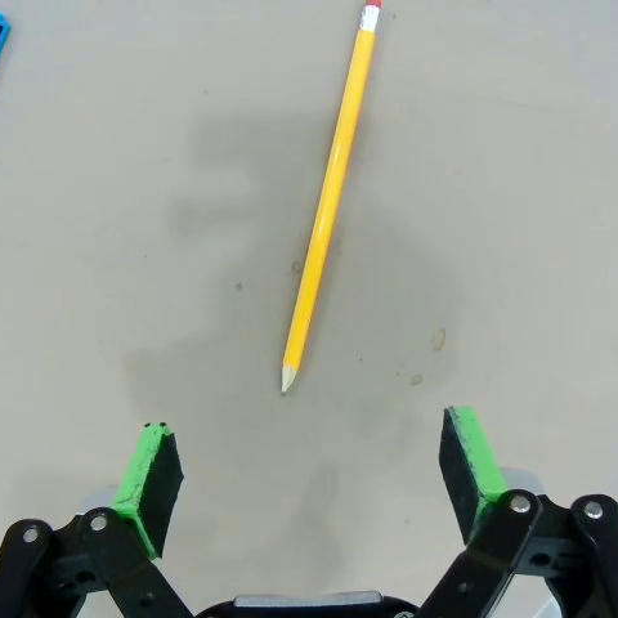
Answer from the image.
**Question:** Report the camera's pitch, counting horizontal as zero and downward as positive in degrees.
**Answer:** roughly 73°

